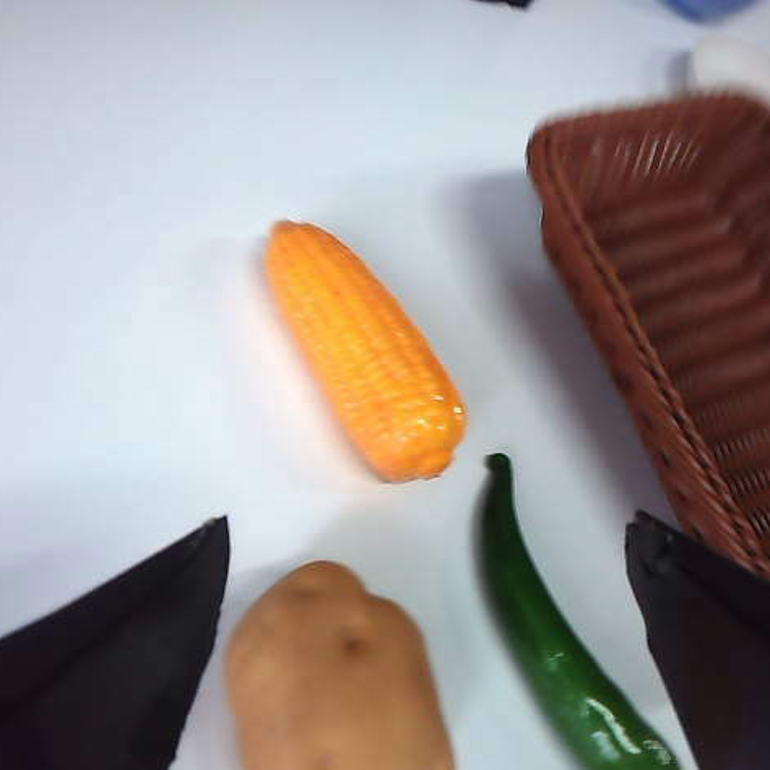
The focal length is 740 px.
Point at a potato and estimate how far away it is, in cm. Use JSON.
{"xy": [328, 674], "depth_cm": 21.8}
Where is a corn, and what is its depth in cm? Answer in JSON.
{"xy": [393, 398], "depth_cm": 30.1}
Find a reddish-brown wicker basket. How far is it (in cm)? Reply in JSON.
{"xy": [700, 242], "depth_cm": 44.9}
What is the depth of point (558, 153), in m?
0.390
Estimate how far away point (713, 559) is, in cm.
11.1
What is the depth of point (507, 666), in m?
0.319
